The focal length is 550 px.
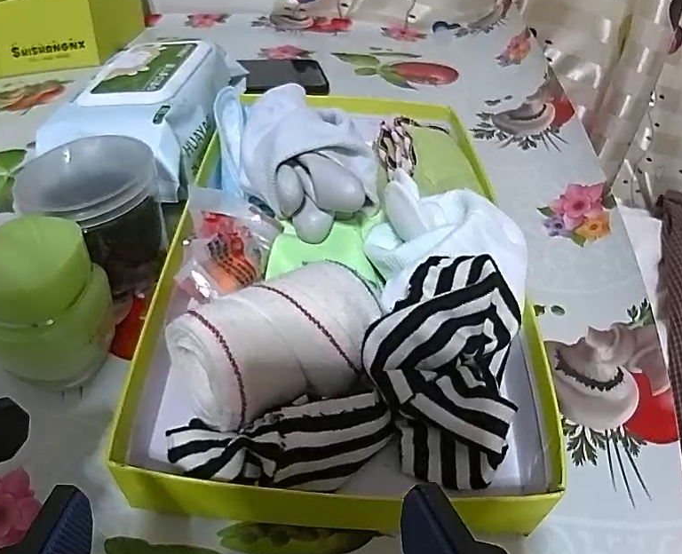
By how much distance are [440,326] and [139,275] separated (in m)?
0.15

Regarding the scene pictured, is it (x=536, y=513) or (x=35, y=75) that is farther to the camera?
(x=35, y=75)

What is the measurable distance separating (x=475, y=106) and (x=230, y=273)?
319 mm

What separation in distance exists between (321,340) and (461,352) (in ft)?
0.16

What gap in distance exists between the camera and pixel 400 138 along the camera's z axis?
0.31 metres

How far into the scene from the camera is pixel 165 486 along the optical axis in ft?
0.52

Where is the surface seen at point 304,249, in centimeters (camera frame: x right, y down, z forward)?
(-1.7, -1.3, 24.8)

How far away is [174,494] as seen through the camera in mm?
160

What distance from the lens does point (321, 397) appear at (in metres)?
0.18

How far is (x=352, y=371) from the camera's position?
0.19m

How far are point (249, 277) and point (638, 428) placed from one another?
18.5 cm

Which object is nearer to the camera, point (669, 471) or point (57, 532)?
point (57, 532)

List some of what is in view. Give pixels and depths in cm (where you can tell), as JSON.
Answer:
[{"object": "yellow-green box", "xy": [316, 506], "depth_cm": 16.1}, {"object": "phone", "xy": [285, 75]}, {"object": "rolled white bandage", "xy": [272, 333], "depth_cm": 17.7}]

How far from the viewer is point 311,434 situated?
0.554 ft

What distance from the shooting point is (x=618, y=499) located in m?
0.19

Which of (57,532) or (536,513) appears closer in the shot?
(57,532)

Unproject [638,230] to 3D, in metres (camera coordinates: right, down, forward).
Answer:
(0.343, -0.063, 0.562)

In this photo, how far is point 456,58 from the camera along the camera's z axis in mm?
546
